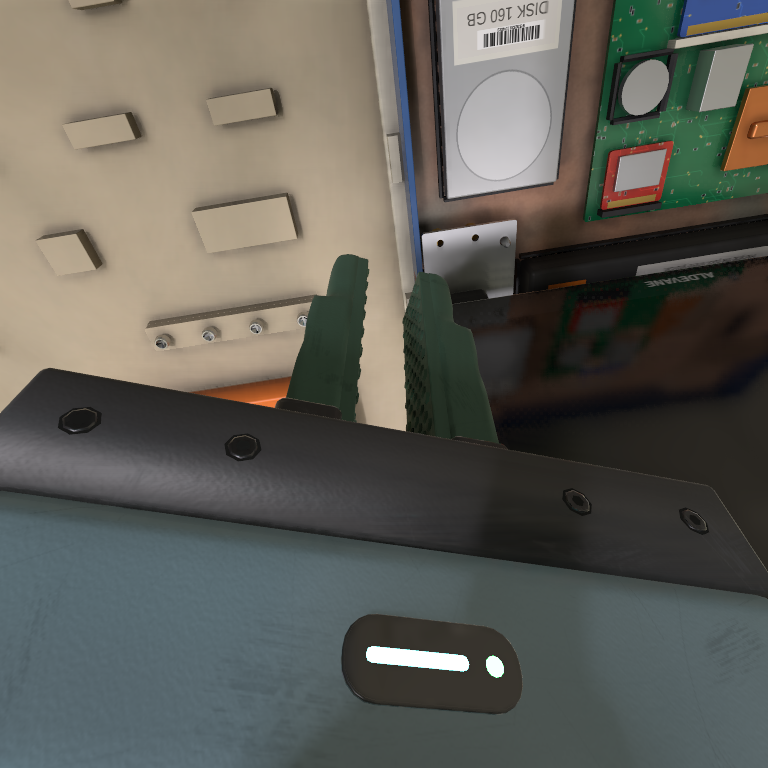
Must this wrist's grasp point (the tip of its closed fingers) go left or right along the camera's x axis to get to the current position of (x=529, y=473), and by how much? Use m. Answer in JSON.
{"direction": "right", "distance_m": 0.022}

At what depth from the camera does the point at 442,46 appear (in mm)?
178

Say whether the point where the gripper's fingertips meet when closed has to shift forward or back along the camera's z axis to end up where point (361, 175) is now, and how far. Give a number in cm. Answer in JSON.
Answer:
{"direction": "forward", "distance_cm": 7.2}

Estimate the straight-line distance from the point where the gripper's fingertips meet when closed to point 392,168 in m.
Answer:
0.091

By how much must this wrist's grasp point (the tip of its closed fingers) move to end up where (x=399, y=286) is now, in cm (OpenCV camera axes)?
(0.8, -2.6, 11.0)

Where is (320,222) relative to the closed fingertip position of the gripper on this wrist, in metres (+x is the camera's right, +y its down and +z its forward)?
(-0.035, -0.055, 0.084)

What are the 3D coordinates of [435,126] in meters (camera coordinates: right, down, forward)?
(0.024, -0.118, 0.200)

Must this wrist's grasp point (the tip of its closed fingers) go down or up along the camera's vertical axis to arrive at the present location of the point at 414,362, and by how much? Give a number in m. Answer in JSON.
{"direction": "down", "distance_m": 0.026}

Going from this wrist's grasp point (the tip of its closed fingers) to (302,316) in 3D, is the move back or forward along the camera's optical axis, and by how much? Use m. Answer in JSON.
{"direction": "forward", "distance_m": 0.100}

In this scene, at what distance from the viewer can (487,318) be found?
218mm

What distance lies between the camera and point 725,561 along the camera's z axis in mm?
65

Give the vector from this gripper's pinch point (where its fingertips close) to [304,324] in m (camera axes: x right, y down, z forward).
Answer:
(-0.047, -0.003, 0.105)

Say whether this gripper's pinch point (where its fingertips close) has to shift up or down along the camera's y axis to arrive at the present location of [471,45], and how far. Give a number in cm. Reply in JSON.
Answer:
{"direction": "up", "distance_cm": 10.6}

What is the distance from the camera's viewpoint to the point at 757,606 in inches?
2.37

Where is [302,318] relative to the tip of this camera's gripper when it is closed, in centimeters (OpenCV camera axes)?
(-4.8, -0.6, 10.4)

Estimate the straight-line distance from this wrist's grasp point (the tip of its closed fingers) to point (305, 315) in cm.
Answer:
11.0

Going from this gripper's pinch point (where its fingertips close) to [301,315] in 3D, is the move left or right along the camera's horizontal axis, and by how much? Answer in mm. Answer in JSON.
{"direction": "left", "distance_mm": 48}
